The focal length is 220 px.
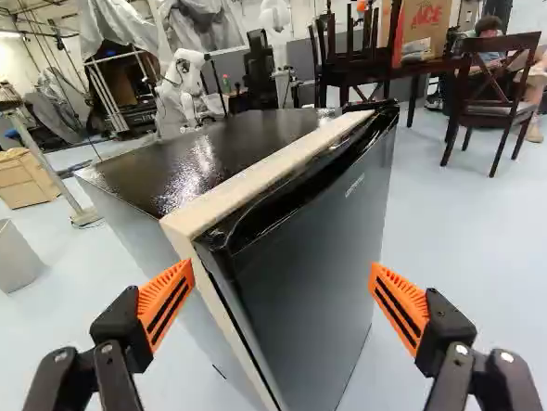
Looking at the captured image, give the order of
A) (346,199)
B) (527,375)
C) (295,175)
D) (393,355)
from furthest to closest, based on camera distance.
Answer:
(393,355) > (346,199) > (295,175) > (527,375)

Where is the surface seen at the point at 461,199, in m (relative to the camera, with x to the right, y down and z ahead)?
(1.255, -0.037, 1.406)

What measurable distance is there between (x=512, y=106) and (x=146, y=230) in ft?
7.22

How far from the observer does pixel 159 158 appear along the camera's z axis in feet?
1.30

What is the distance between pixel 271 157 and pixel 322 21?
229.6 cm

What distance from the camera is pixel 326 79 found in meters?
2.24

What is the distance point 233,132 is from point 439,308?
1.453 feet

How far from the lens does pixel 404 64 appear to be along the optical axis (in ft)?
6.55

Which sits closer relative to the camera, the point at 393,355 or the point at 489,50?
the point at 393,355

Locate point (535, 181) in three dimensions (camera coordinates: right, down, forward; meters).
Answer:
(1.852, -0.174, 1.431)

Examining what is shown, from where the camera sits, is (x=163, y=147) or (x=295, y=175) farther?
(x=163, y=147)

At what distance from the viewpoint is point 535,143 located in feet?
6.30

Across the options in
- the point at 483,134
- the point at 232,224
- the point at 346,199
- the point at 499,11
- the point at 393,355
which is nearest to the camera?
the point at 232,224

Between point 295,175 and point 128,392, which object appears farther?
point 295,175

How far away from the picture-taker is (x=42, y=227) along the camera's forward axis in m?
2.15

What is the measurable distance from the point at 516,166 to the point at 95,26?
5.99 m

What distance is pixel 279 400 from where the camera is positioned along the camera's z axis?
0.33 metres

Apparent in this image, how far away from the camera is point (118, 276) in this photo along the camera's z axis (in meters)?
1.36

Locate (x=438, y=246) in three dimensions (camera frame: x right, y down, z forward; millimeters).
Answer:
(873, 216, 1105)

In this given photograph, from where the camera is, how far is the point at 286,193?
0.23 metres

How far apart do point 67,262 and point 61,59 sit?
7628 mm

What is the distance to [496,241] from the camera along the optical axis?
1.06 metres

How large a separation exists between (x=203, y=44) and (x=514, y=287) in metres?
4.27
